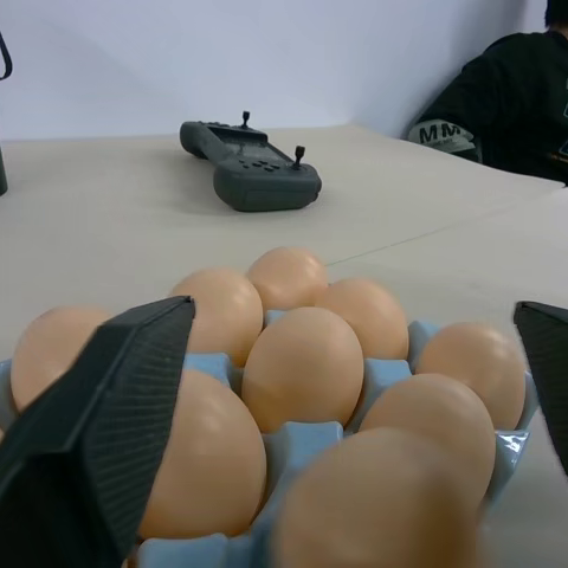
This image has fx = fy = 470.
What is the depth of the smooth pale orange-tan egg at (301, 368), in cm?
15.8
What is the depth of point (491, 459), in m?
0.140
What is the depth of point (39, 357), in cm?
14.2
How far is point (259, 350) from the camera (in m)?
0.159
